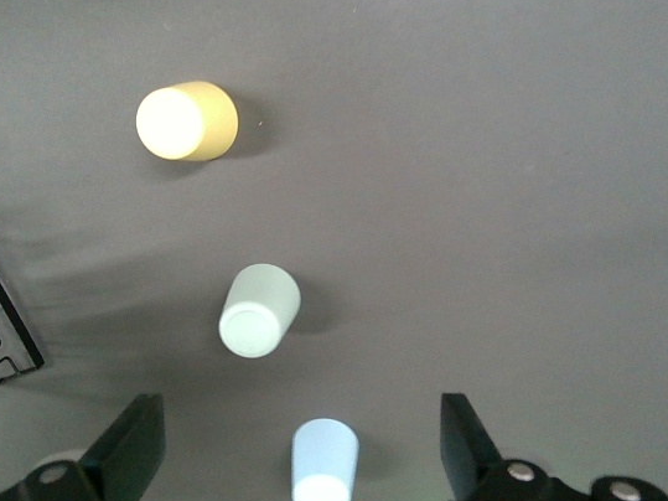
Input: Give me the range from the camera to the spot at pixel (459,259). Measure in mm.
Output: roughly 502 millimeters
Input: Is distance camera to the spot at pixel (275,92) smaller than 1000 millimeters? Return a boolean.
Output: true
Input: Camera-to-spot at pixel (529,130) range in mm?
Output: roughly 463 millimeters
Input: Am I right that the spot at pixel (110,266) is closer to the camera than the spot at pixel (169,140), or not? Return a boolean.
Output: false
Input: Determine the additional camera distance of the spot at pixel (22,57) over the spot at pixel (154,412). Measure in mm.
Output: roughly 302 millimeters
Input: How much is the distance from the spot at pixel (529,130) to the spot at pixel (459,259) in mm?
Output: roughly 144 millimeters
